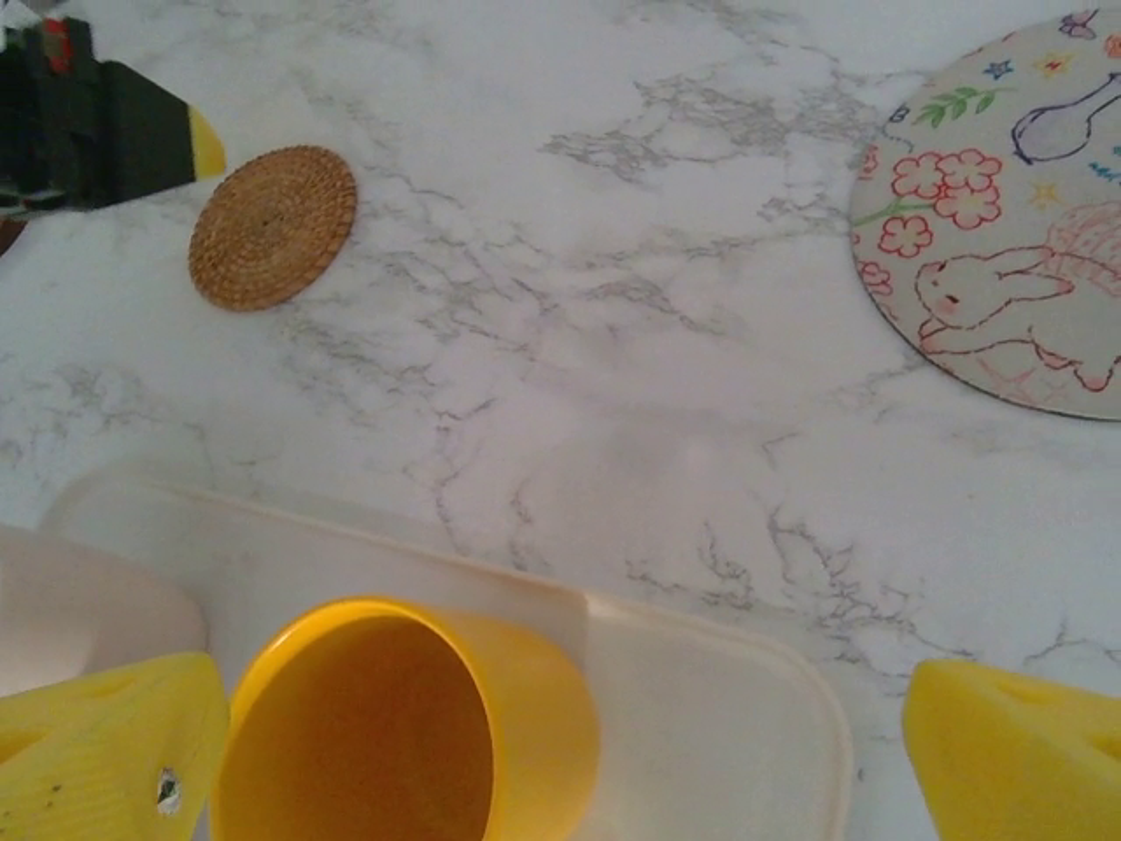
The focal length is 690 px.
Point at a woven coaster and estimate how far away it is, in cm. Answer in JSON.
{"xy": [274, 223], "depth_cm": 38.0}
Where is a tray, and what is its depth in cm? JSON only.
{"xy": [726, 731], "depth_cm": 22.9}
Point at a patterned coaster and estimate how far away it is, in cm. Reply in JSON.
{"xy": [987, 200], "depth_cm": 26.6}
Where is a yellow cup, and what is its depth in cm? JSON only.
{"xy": [391, 719], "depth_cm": 24.3}
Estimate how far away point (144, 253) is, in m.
0.413
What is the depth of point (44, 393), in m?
0.396
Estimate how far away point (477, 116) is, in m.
0.367
